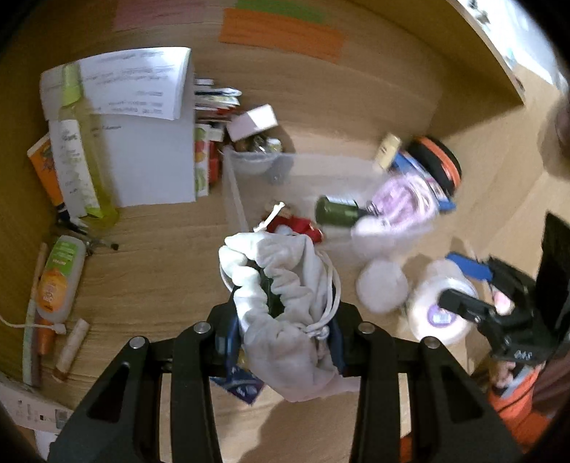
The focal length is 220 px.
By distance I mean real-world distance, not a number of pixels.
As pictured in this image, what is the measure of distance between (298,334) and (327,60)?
40.7cm

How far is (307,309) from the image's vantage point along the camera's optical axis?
3.49 inches

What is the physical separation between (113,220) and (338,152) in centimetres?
44.8

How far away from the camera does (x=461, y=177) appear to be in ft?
1.283

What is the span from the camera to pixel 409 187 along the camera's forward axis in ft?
0.884

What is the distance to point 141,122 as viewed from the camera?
7.55 inches

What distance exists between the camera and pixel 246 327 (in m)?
0.084

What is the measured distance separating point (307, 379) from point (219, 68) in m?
0.385

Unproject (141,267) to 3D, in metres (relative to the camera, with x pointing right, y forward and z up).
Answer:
(-0.162, 0.213, -0.041)

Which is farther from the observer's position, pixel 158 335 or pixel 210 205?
pixel 210 205

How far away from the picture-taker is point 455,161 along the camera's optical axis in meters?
0.369

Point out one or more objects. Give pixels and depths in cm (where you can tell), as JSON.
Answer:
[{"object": "white drawstring pouch", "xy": [288, 270], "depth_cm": 9.9}, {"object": "white paper holder", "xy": [147, 139], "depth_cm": 21.0}, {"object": "yellow-green bottle", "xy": [78, 157]}, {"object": "round white lid", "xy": [381, 288], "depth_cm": 23.0}, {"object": "clear plastic bin", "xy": [234, 191]}]

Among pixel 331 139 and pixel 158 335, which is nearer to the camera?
pixel 158 335

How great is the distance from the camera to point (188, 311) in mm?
198

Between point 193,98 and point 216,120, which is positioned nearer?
point 193,98

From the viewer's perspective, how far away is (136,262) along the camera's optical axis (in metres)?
0.215

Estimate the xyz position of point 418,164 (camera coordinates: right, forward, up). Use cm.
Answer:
(30.6, 42.8, 15.4)

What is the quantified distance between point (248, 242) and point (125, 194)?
260 millimetres
